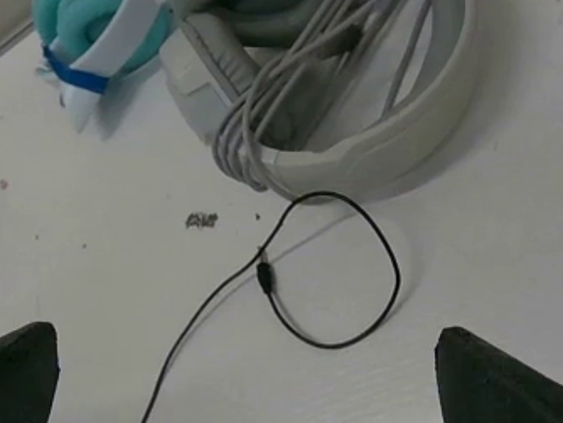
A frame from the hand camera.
Of point x=69, y=181 and point x=474, y=133, the one in front from the camera's view is point x=474, y=133.
As for point x=108, y=396 and point x=32, y=337, the farther away is point x=108, y=396.
Of the two, point x=560, y=359 and point x=248, y=216, the one nearest the camera is point x=560, y=359.
From where the picture was taken, point x=134, y=346 is about 0.463 m away.
Measured point to point, point x=32, y=337 and point x=248, y=216 are 0.316 m apart.
